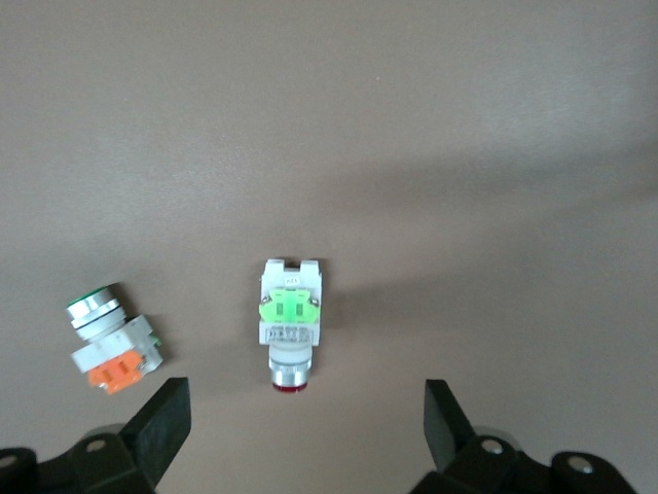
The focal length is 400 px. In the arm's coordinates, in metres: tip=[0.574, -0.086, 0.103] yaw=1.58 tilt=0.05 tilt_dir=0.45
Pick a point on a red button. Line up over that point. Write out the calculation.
Red button: pixel (292, 325)
Spot straight below the gripper: (313, 333)
Offset right in the image ≈ -0.012 m
Offset up in the image ≈ 0.006 m
Image right, in the arm's axes = (cos(yaw), sin(yaw)) = (cos(1.58), sin(1.58)) = (-0.009, 1.000)
Image up, in the arm's axes = (-sin(yaw), cos(yaw)) = (-1.000, -0.009)
Move = offset right × image right + offset up × image up = -0.012 × (-0.009, 1.000) + 0.006 × (-1.000, -0.009) = (-0.006, -0.012) m
Target = tip + move = (0.574, -0.086) + (-0.006, -0.012) = (0.568, -0.098) m
Distance to move = √((-0.006)² + (-0.012)²) = 0.013 m
Lined up already (within 0.02 m)? 0.013 < 0.02, so yes
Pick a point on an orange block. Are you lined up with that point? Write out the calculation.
Orange block: pixel (111, 345)
Spot straight below the gripper: (313, 333)
Offset right in the image ≈ -0.123 m
Offset up in the image ≈ -0.003 m
Image right, in the arm's axes = (cos(yaw), sin(yaw)) = (cos(1.58), sin(1.58)) = (-0.009, 1.000)
Image up, in the arm's axes = (-sin(yaw), cos(yaw)) = (-1.000, -0.009)
Move = offset right × image right + offset up × image up = -0.123 × (-0.009, 1.000) + (-0.003) × (-1.000, -0.009) = (0.004, -0.123) m
Target = tip + move = (0.574, -0.086) + (0.004, -0.123) = (0.578, -0.209) m
Distance to move = √(0.004² + (-0.123)²) = 0.123 m
Lined up (within 0.02 m)? 0.123 ≥ 0.02, so no
